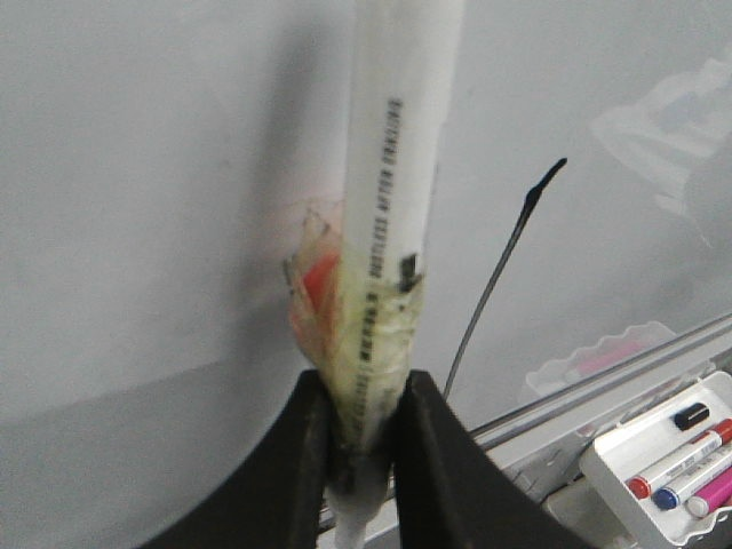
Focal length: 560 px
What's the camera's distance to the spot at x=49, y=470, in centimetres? 12.7 centimetres
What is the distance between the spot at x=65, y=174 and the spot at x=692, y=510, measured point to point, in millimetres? 495 millimetres
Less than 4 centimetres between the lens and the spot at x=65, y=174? no
